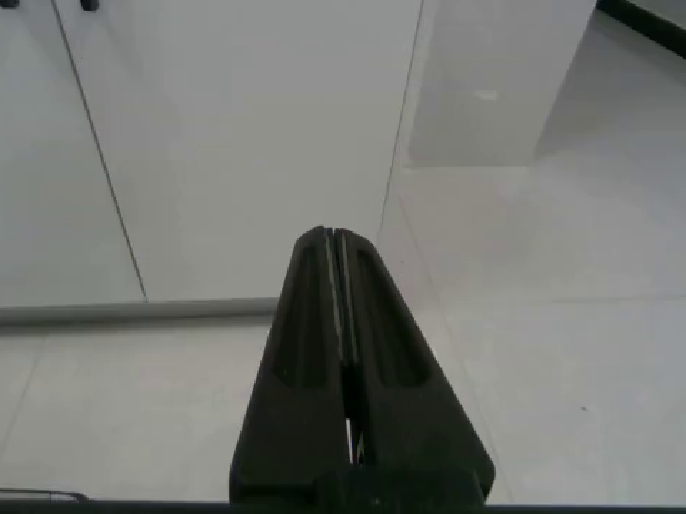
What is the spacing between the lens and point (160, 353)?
0.830m

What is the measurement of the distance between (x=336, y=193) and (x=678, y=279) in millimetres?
849

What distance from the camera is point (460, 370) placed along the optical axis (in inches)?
34.44

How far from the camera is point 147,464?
700 millimetres

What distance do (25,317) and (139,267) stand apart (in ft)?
0.930

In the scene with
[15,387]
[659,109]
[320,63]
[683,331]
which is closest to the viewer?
[320,63]

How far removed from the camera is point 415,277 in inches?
40.22

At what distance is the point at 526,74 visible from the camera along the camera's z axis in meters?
1.239

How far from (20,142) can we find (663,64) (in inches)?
84.61

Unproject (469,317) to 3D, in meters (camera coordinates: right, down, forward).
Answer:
(0.247, 0.120, 0.961)

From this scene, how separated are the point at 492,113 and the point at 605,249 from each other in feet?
1.473

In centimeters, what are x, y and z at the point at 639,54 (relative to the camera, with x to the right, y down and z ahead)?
(113.6, -78.1, 191.8)

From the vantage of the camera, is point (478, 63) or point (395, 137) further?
point (478, 63)

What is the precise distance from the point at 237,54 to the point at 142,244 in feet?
1.161

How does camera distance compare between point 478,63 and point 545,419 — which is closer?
point 545,419

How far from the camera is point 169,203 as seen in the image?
0.680 m

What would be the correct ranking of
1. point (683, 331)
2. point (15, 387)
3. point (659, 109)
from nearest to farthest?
point (15, 387)
point (683, 331)
point (659, 109)

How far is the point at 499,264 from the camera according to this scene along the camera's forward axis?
107.0 cm

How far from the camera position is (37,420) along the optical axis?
72.7 cm

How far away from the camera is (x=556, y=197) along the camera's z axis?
1258mm

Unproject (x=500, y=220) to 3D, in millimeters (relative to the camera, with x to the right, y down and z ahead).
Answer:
(376, -89, 1174)

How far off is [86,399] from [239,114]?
1.798 ft
